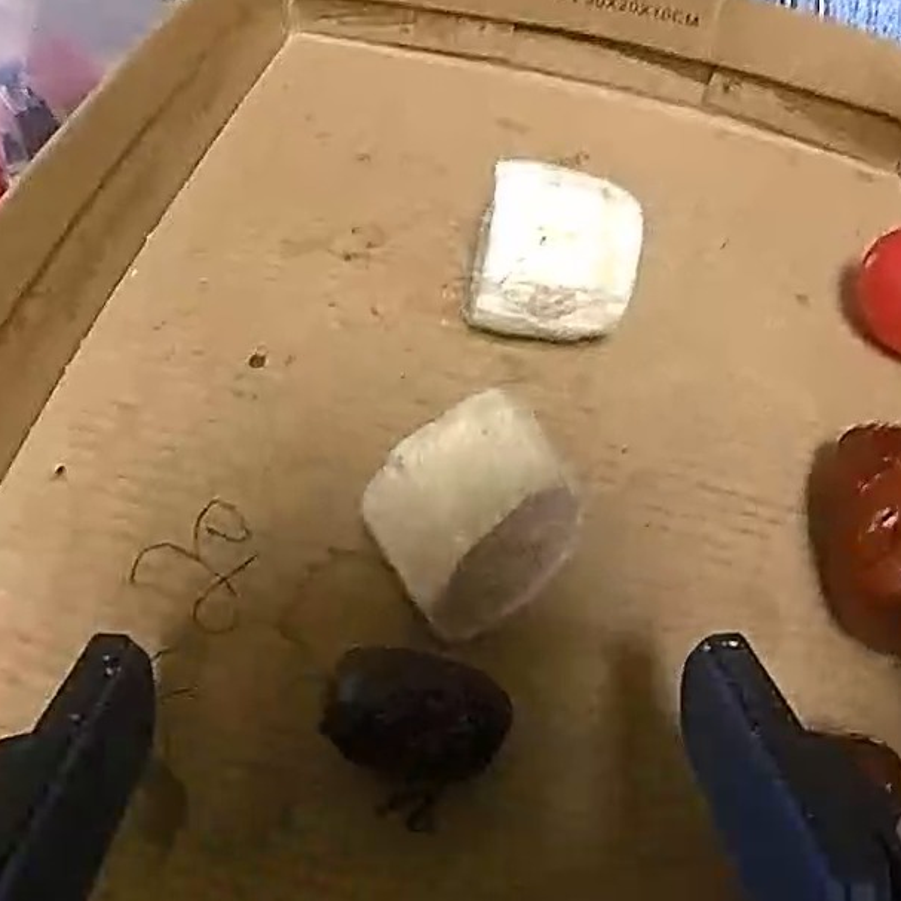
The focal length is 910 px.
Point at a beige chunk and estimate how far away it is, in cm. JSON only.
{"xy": [468, 515], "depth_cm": 12.7}
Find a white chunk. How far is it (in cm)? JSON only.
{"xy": [552, 248], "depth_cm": 16.6}
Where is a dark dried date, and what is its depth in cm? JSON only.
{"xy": [416, 711], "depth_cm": 11.9}
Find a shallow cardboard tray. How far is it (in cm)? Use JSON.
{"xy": [618, 6], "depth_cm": 23.5}
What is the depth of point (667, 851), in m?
0.124
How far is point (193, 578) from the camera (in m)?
0.148
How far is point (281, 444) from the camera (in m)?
0.166
